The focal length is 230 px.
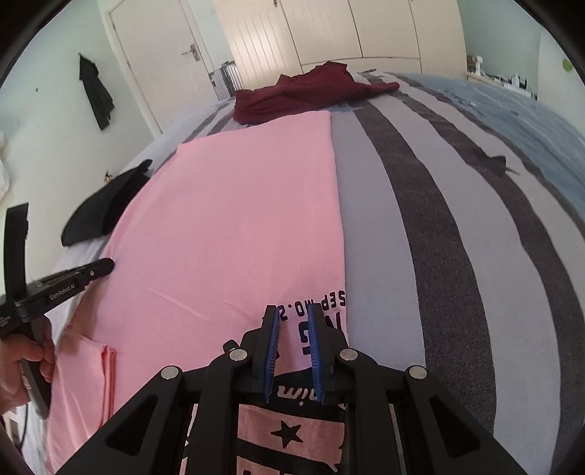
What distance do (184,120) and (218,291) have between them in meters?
0.948

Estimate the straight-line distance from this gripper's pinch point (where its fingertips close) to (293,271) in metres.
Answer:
0.027

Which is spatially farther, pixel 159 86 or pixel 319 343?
pixel 159 86

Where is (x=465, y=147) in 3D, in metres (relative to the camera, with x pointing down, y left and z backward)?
(-0.124, -0.201, -0.184)

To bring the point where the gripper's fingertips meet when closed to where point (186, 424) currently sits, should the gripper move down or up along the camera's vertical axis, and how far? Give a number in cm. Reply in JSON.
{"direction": "down", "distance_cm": 2.4}

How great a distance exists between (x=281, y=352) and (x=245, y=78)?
1.591m

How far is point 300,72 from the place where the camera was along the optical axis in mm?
1077

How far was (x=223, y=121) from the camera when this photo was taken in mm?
478

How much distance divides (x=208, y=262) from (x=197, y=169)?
18.7 cm

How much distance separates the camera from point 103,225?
27.2 centimetres

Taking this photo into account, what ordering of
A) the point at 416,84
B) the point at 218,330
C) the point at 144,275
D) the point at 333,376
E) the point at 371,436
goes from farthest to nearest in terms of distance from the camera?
the point at 416,84 → the point at 144,275 → the point at 218,330 → the point at 333,376 → the point at 371,436

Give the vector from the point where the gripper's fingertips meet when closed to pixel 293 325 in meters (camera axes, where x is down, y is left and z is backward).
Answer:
(0.001, 0.001, 0.015)

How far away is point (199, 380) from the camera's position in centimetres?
7.0

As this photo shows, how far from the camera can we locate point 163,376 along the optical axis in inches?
2.50

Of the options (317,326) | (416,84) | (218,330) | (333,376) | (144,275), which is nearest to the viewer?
(333,376)

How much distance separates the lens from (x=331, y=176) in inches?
7.48

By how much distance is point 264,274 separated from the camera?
0.139m

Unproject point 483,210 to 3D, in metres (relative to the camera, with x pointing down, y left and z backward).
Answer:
(-0.034, -0.148, -0.127)

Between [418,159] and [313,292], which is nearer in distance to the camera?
[313,292]

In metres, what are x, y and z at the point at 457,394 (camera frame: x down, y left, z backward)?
(0.065, -0.076, -0.068)

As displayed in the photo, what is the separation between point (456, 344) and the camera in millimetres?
84

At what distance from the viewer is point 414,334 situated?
0.095 m

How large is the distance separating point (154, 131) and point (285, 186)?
8.116 ft

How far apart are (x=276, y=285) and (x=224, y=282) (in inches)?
1.45

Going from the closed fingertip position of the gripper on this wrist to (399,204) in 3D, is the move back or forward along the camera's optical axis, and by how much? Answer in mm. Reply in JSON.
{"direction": "forward", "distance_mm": 23}

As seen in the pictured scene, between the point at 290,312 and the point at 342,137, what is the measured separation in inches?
8.83

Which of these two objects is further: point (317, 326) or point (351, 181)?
point (351, 181)
